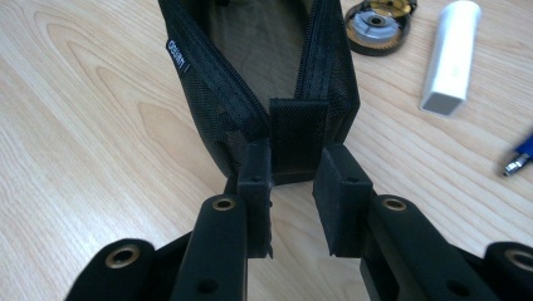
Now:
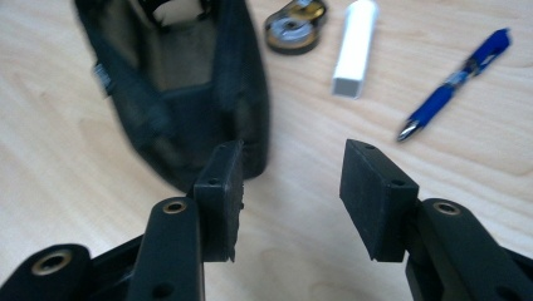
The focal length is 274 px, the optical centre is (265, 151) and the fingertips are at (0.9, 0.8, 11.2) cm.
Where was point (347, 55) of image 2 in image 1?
[446, 67]
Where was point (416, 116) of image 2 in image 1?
[524, 148]
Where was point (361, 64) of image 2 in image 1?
[464, 79]
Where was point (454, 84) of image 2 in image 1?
out of view
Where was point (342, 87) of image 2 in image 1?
[437, 102]
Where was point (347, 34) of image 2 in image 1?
[446, 41]
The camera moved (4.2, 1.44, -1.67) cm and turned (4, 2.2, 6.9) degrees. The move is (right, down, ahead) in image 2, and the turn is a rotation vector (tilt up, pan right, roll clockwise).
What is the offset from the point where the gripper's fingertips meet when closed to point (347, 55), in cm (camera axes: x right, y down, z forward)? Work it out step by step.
Match in image 1: (446, 67)
Lens distortion: small
With the camera's turn undone = (446, 67) rotated by (-4, -2.2, -6.9) degrees = (418, 70)
Parallax in x = 418 - 347 = 71 px
Pixels from centre = 418 - 265 = 153 px
Depth = (focal length * move right - pixels from centre * move ahead) / parallax = (274 * 4.2 - 153 * (-1.67)) / 71 = (1150.8 - (-255.51)) / 71 = 1406.31 / 71 = 19.8 cm
Right of the camera = (x - centre x) * depth / focal length = (347 - 265) * 19.8 / 274 = 5.9 cm
Down from the camera = (y - centre y) * depth / focal length = (55 - 151) * 19.8 / 274 = -6.9 cm
Offset = (right, down, depth) - fingertips = (5.9, -6.9, 19.8) - (0.9, 0.8, 11.2) = (5.0, -7.7, 8.6) cm
If I closed now, would that point be between the fingertips? no
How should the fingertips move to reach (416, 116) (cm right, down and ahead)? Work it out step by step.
Match in image 1: (524, 148)
Lens distortion: small
With the camera's turn undone = (524, 148) rotated by (-4, -2.2, -6.9) degrees = (503, 137)
Parallax in x = 503 - 416 = 87 px
Pixels from centre = 503 - 265 = 238 px
Depth = (focal length * move right - pixels from centre * move ahead) / parallax = (274 * 4.2 - 238 * (-1.67)) / 87 = (1150.8 - (-397.46)) / 87 = 1548.26 / 87 = 17.8 cm
Right of the camera = (x - centre x) * depth / focal length = (416 - 265) * 17.8 / 274 = 9.8 cm
Down from the camera = (y - centre y) * depth / focal length = (116 - 151) * 17.8 / 274 = -2.3 cm
Offset = (right, down, depth) - fingertips = (9.8, -2.3, 17.8) - (0.9, 0.8, 11.2) = (8.9, -3.1, 6.6) cm
If I closed now, would that point be between the fingertips? no
